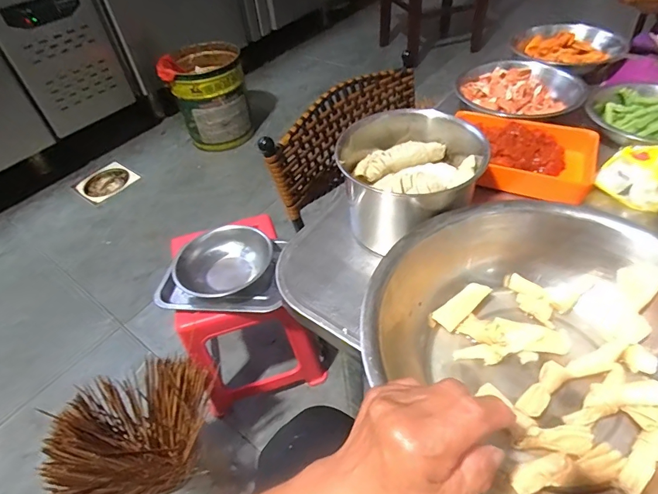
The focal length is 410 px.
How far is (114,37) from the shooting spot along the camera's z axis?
4.939 feet

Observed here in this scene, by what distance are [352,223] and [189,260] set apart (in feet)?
1.388

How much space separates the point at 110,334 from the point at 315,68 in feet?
5.183

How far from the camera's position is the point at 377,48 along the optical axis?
7.399 ft

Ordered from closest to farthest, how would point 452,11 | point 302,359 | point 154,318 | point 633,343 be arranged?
point 633,343 → point 302,359 → point 154,318 → point 452,11

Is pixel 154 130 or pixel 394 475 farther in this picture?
pixel 154 130

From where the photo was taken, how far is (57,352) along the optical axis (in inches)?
41.41

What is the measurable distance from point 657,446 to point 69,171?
178.8 cm

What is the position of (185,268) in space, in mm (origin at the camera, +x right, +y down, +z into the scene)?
(-274, 42, 779)

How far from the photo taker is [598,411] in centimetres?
32.1

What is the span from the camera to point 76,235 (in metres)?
1.268

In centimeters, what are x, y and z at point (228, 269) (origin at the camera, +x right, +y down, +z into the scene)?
(-19.9, 4.5, 80.9)

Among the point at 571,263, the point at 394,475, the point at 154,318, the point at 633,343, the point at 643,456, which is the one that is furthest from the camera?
the point at 154,318

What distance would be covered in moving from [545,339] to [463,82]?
44.7 cm

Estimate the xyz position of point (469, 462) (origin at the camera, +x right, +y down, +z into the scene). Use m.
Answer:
(0.078, 0.120, 0.227)

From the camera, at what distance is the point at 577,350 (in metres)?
0.368

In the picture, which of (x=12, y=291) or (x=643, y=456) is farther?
(x=12, y=291)

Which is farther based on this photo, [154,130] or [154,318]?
[154,130]

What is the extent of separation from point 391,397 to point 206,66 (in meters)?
1.698

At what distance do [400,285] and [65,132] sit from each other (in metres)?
1.588

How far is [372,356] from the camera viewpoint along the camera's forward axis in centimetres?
30.9

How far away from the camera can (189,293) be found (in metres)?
0.779

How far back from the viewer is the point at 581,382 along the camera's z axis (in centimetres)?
34.6
